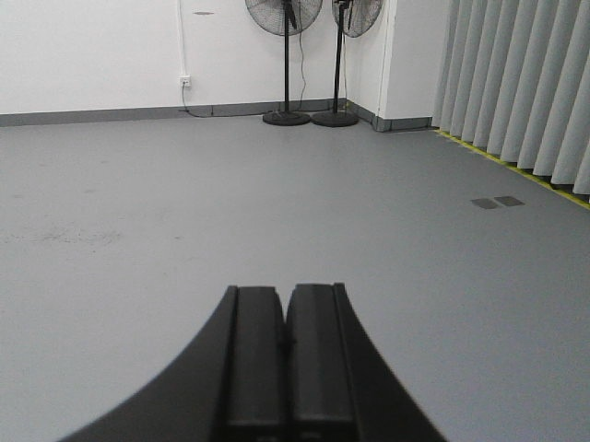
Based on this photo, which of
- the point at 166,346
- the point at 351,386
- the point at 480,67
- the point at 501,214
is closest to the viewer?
the point at 351,386

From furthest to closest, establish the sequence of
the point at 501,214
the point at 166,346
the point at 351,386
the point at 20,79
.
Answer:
the point at 20,79
the point at 501,214
the point at 166,346
the point at 351,386

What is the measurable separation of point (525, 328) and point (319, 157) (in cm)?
172.2

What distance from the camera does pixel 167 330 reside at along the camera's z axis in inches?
57.39

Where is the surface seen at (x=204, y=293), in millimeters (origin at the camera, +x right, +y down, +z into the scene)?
(-289, 336, 1634)

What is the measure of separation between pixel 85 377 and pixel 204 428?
4.575 feet

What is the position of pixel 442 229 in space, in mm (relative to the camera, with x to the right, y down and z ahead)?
(719, 137, 2086)

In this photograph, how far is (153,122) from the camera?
3667mm

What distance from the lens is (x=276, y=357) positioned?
107mm

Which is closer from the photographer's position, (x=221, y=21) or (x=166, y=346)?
(x=166, y=346)

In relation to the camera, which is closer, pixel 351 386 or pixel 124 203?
pixel 351 386

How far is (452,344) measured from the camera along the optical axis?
1.416m

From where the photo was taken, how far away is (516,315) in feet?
5.072

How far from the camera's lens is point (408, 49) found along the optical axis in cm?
323.4

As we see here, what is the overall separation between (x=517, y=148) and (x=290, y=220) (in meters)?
1.513

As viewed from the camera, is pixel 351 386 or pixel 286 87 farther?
pixel 286 87

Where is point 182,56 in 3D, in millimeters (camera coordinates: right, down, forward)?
(-808, -1141, 3631)

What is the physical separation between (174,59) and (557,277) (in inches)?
119.52

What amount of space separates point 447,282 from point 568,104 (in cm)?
129.3

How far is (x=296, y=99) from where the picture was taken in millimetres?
3954

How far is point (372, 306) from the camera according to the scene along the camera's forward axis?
157.9 centimetres

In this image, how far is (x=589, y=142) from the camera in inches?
87.68

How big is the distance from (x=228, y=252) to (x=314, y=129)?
188.5 centimetres
